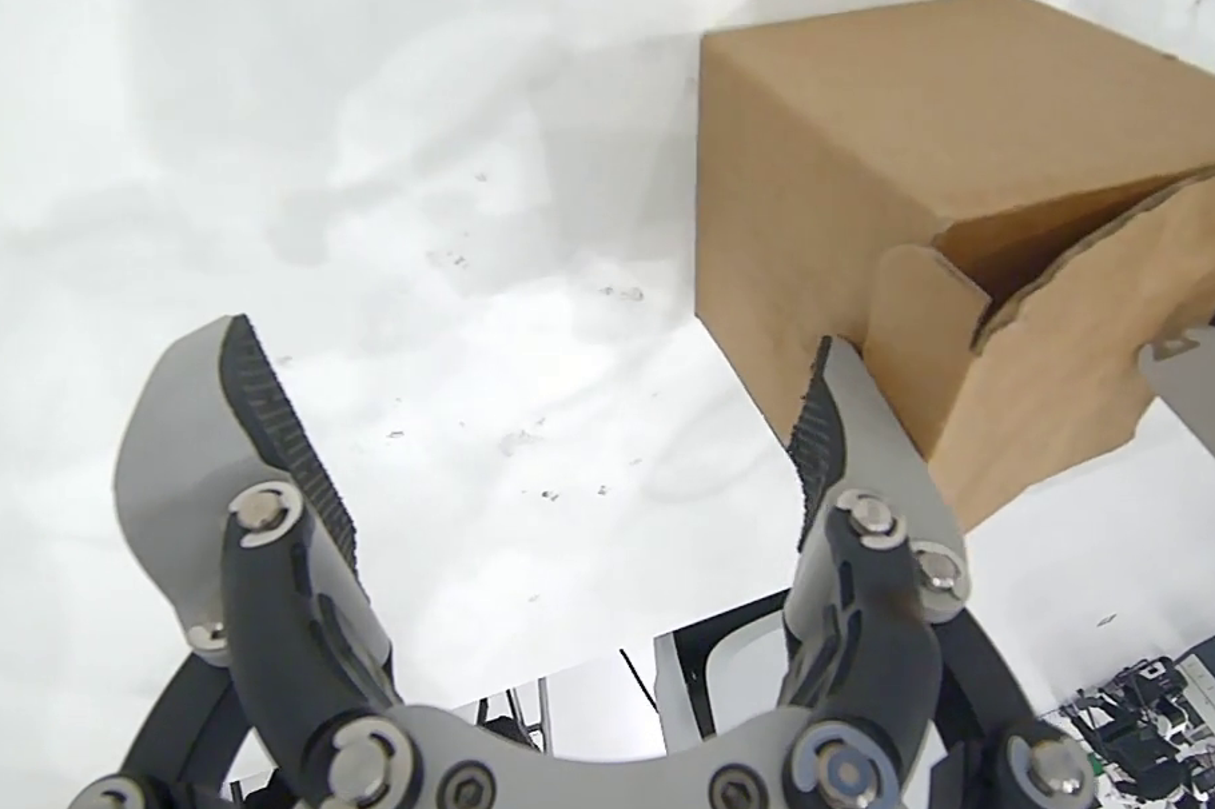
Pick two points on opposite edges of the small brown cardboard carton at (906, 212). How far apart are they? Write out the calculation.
Actual span ~ 10.1 cm
Edge pixels: (700, 113), (1163, 336)
Span in pixels = sqrt((1163 - 700)**2 + (336 - 113)**2) = 514 px
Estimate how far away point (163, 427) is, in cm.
8.1
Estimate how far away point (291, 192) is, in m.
0.136
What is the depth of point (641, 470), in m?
0.240
